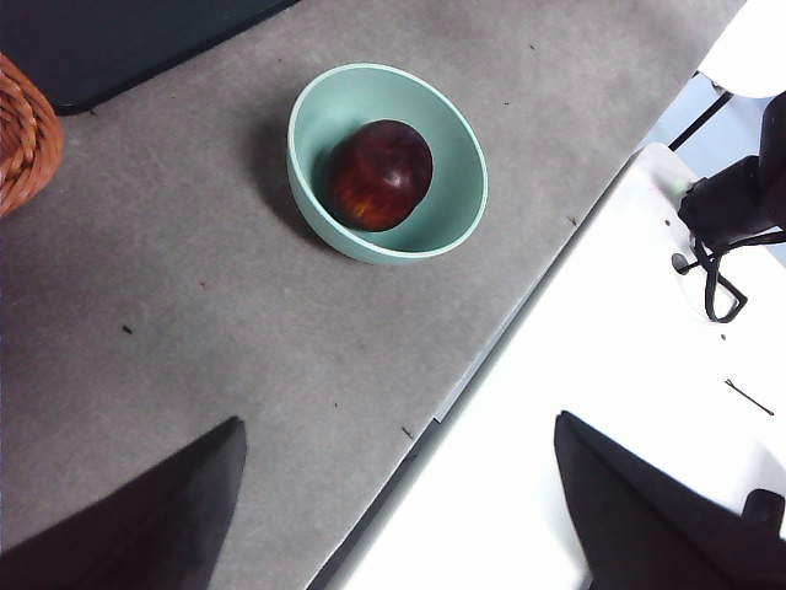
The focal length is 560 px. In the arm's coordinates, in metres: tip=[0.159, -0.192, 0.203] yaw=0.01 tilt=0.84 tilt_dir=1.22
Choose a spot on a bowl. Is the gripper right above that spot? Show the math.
Bowl: pixel (353, 95)
Going straight down, the gripper lands at: (268, 492)
Gap right in the picture ~ 0.021 m
Gap up in the picture ~ 0.223 m
Picture right, in the arm's axes = (cos(yaw), sin(yaw)) = (cos(0.01), sin(0.01)) = (1.000, 0.010)
Picture up, in the arm's axes = (-sin(yaw), cos(yaw)) = (-0.010, 1.000)
Move = gap right * picture right + gap up * picture up = 0.021 * (1.000, 0.010) + 0.223 * (-0.010, 1.000) = (0.019, 0.223) m
New position = tip + move = (0.159, -0.192) + (0.019, 0.223) = (0.178, 0.031) m
Distance to move = sqrt(0.019**2 + 0.223**2) = 0.224 m
Lined up (within 0.02 m)? 0.224 >= 0.02, so no
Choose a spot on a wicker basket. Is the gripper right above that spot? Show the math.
Wicker basket: pixel (31, 132)
Going straight down, the gripper lands at: (268, 492)
Gap right in the picture ~ -0.120 m
Gap up in the picture ~ 0.128 m
Picture right, in the arm's axes = (cos(yaw), sin(yaw)) = (cos(0.01), sin(0.01)) = (1.000, 0.010)
Picture up, in the arm's axes = (-sin(yaw), cos(yaw)) = (-0.010, 1.000)
Move = gap right * picture right + gap up * picture up = -0.120 * (1.000, 0.010) + 0.128 * (-0.010, 1.000) = (-0.121, 0.127) m
New position = tip + move = (0.159, -0.192) + (-0.121, 0.127) = (0.038, -0.065) m
Distance to move = sqrt((-0.121)**2 + 0.127**2) = 0.175 m
Lined up (within 0.02 m)? 0.175 >= 0.02, so no
